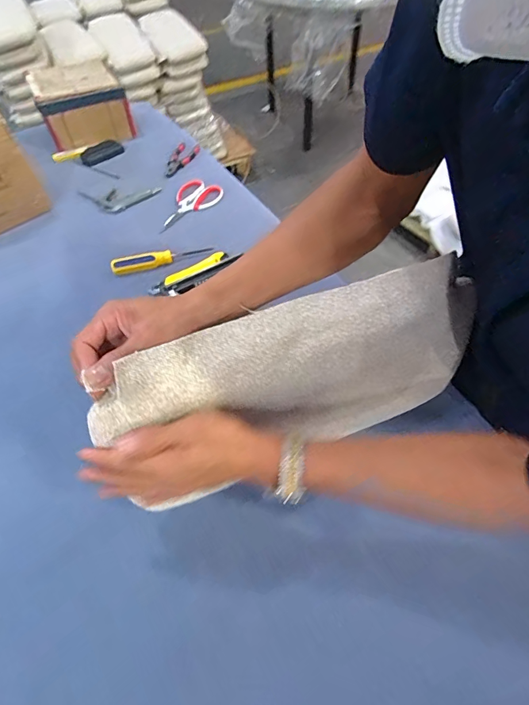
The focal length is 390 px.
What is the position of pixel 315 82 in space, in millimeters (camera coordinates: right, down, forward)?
(272, -1441, 2098)

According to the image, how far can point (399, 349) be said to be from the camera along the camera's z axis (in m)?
0.452

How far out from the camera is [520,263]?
0.424 m

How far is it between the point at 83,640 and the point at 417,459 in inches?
16.88

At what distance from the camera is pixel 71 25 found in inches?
72.13

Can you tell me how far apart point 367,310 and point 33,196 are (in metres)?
0.798

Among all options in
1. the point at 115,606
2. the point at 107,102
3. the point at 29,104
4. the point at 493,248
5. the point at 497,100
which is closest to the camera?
the point at 497,100

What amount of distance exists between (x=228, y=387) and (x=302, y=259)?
0.478 ft

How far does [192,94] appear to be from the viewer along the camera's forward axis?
6.318 feet

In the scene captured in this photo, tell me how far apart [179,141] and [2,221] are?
0.495 meters

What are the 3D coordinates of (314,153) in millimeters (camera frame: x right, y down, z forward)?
(319, -1259, 2490)

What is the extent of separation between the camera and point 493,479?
0.980 feet

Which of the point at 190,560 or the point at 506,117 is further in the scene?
the point at 190,560

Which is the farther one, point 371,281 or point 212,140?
point 212,140

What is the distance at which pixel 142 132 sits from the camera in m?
1.086

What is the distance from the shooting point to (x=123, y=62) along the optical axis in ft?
5.694

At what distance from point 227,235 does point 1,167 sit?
0.451 metres

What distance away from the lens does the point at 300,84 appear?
2.117 m

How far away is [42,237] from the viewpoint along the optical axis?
2.731ft

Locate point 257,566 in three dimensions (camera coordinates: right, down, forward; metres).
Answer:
(-0.009, 0.274, 0.504)

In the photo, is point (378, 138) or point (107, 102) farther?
point (107, 102)

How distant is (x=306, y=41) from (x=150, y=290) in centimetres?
196.7

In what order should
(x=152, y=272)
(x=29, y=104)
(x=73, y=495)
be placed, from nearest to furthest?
(x=73, y=495) < (x=152, y=272) < (x=29, y=104)
